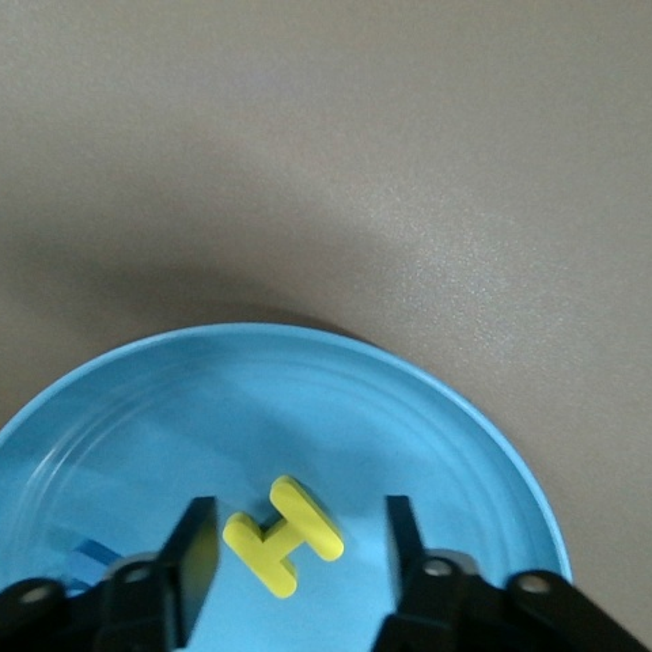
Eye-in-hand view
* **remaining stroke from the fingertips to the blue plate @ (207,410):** 1 cm
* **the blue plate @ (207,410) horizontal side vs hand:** Left
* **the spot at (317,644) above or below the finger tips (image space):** Below
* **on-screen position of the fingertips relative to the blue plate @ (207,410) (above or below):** Below
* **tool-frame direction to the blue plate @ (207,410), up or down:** Up
